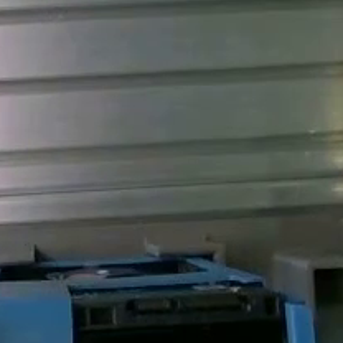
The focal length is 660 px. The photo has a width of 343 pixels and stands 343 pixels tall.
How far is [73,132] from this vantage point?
1.181ft

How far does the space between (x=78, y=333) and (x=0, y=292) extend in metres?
0.031

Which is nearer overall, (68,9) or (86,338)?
(86,338)

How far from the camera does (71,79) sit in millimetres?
361

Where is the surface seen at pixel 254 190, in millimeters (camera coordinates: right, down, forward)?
(45, 11, 380)

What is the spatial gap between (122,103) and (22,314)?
18.7 centimetres

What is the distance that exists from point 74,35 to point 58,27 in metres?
0.010

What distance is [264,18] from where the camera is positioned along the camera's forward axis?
38.4 centimetres

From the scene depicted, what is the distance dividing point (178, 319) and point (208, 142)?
17.5 centimetres

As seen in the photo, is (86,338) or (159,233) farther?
(159,233)

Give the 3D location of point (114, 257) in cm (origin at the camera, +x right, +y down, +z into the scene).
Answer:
(-3.1, 4.6, 35.1)

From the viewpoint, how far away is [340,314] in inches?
15.02

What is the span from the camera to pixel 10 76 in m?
0.354

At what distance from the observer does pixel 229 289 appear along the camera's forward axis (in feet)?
0.750

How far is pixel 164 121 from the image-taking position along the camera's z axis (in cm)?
37.0

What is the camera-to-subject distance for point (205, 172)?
0.375m

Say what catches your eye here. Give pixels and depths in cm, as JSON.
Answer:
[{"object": "disk", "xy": [122, 325], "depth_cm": 20.9}]
